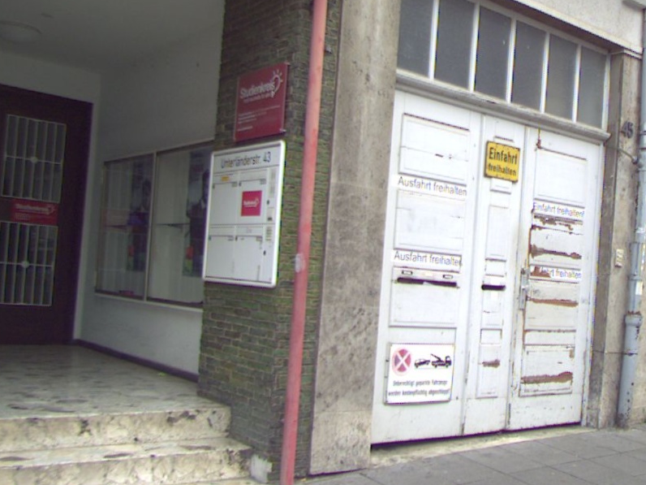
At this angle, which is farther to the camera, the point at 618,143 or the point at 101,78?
the point at 101,78

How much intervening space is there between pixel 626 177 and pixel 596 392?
173cm

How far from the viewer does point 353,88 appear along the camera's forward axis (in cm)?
492

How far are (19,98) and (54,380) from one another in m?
3.40

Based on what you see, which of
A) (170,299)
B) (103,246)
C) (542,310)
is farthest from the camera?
(103,246)

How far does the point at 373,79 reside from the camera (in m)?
5.03

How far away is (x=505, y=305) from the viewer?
5885 mm

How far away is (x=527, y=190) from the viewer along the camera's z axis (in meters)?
6.01

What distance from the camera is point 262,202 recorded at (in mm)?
4968

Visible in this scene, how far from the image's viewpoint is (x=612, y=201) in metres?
6.41

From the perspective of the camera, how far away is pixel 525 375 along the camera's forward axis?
6001mm

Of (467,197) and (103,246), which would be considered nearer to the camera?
(467,197)

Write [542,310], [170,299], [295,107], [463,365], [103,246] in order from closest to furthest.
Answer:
[295,107] → [463,365] → [542,310] → [170,299] → [103,246]

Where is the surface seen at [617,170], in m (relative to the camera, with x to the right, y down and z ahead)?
(2.42, -0.58, 6.40)

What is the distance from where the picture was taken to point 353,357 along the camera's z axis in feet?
16.2

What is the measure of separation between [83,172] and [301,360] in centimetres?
461

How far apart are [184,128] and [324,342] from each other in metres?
2.62

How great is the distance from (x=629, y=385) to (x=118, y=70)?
18.2 feet

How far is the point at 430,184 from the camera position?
5.48m

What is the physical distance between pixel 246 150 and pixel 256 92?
1.19 ft

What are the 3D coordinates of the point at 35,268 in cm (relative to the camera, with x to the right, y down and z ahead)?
(-273, 25, 820)

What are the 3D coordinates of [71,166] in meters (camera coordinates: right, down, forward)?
(-2.44, -0.72, 8.39)
